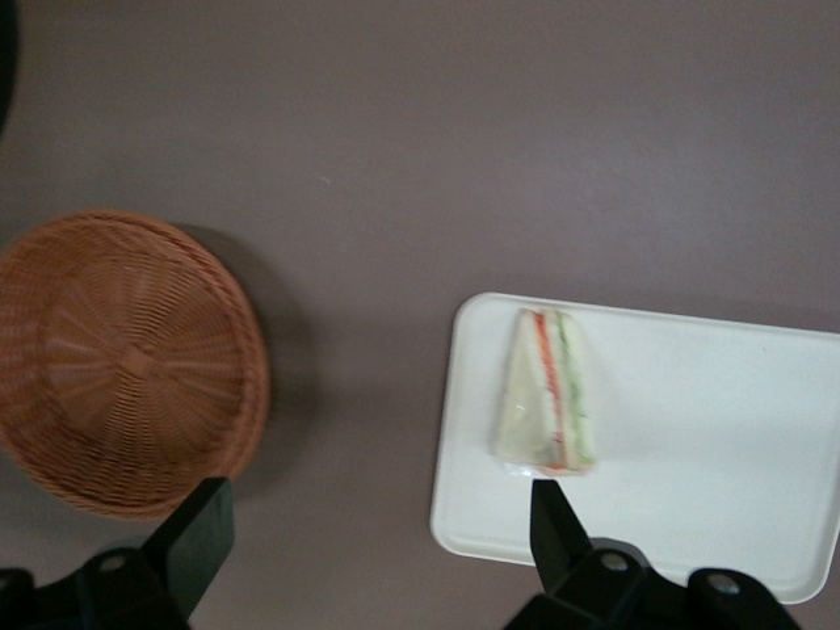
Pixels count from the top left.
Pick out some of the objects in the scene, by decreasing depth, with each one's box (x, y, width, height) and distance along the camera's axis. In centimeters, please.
brown wicker basket: [0, 210, 269, 308], 50.4 cm
wrapped sandwich: [496, 308, 97, 168], 48.7 cm
white tray: [432, 294, 408, 308], 47.6 cm

